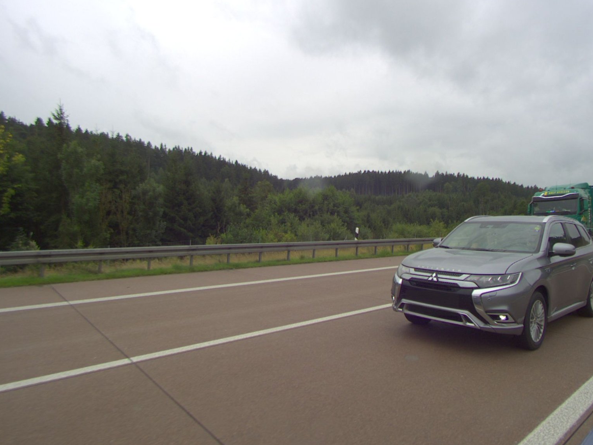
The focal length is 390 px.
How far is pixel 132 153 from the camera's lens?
47781mm

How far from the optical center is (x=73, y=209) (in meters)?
35.8

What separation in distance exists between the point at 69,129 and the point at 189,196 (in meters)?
16.8

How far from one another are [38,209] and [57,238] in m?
12.8

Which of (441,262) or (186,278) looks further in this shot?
(186,278)

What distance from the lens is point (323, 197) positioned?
141 ft

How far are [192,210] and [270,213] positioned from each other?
47.4ft

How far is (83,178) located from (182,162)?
20294 millimetres

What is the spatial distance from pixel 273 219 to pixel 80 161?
59.8ft

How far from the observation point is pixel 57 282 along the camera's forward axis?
977 cm

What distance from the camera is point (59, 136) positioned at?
38182 millimetres

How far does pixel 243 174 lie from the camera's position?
195 ft

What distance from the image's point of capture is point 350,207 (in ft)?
144

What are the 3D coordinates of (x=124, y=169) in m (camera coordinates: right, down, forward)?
(-19.84, -5.88, 45.14)

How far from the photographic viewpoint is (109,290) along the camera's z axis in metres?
8.33

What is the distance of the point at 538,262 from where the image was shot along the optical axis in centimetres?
474

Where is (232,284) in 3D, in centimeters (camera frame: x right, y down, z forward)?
(-151, 142, 917)

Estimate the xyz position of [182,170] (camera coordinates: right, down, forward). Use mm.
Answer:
(-14768, -6525, 50647)

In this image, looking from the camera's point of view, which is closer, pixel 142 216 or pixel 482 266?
pixel 482 266

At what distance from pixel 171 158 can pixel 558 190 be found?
4565 centimetres

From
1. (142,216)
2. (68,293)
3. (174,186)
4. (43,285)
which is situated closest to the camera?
(68,293)

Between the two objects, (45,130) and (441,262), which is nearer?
(441,262)

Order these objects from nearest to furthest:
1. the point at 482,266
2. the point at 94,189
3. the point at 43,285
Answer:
the point at 482,266 < the point at 43,285 < the point at 94,189
